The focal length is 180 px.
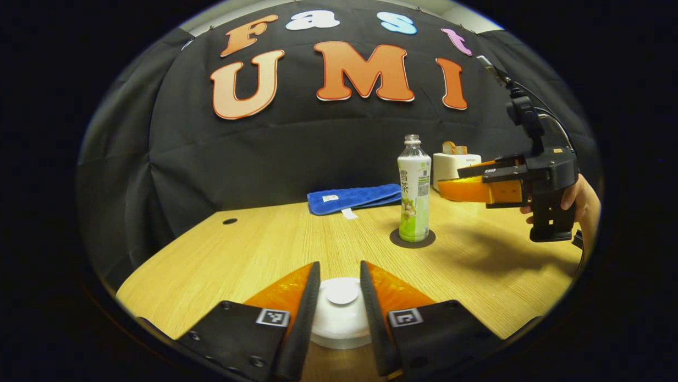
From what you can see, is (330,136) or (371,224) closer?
(371,224)

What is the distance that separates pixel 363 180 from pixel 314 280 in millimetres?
544

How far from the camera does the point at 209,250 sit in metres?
0.31

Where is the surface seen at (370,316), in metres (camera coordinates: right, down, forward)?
(0.018, 0.080, 0.075)

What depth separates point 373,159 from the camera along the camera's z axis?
604 mm

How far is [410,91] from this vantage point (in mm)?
499

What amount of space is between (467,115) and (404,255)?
2.350ft

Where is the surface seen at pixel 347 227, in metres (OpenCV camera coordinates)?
(0.020, 0.100, 0.423)

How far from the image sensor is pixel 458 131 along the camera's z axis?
562 mm

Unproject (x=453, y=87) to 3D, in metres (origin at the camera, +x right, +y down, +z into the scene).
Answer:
(0.476, -0.484, 0.487)

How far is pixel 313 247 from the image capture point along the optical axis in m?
0.34

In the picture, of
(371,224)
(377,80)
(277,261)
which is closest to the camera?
(277,261)

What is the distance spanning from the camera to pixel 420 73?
0.47 m

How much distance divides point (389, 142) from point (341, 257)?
0.47 metres

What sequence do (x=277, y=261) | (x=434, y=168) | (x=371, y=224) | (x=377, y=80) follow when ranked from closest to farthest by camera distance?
(x=277, y=261)
(x=371, y=224)
(x=377, y=80)
(x=434, y=168)

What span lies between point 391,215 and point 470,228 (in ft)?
0.70

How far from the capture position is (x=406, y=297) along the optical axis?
0.271 feet

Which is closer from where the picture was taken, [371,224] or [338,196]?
[371,224]

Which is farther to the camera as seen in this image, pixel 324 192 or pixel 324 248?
pixel 324 192

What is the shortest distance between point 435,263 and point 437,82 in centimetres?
70.5

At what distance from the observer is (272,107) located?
1.688 ft

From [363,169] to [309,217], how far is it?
0.879ft

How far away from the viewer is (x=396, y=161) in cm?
60.7
